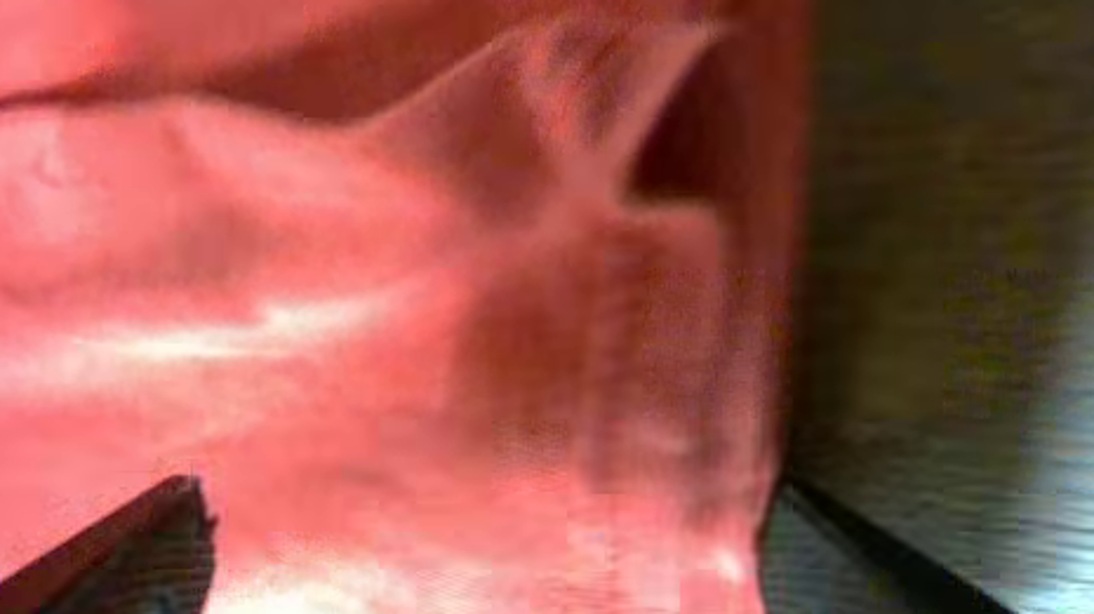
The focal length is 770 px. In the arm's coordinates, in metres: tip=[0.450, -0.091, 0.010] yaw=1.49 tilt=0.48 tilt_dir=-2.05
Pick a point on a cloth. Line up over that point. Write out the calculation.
Cloth: at (274, 118)
Going straight down, the gripper lands at: (537, 451)
Gap right in the image ≈ -0.045 m
Gap up in the image ≈ 0.046 m
Image right, in the arm's axes = (cos(yaw), sin(yaw)) = (cos(1.49), sin(1.49)) = (0.081, 0.997)
Image up, in the arm's axes = (-sin(yaw), cos(yaw)) = (-0.997, 0.081)
Move = gap right × image right + gap up × image up = -0.045 × (0.081, 0.997) + 0.046 × (-0.997, 0.081) = (-0.050, -0.041) m
New position = tip + move = (0.450, -0.091) + (-0.050, -0.041) = (0.400, -0.132) m
Length of the move = √((-0.050)² + (-0.041)²) = 0.065 m
Lined up before the move (within 0.02 m)? 0.065 ≥ 0.02, so no
